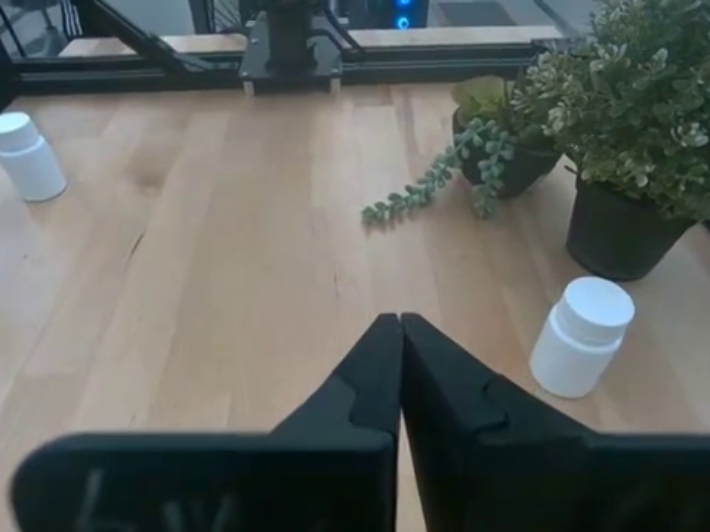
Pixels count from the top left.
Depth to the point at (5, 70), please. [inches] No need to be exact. 23
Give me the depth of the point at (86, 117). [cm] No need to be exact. 55
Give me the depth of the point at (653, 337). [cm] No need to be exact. 33
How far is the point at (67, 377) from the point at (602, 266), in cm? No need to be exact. 38
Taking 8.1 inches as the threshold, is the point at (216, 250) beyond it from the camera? Yes
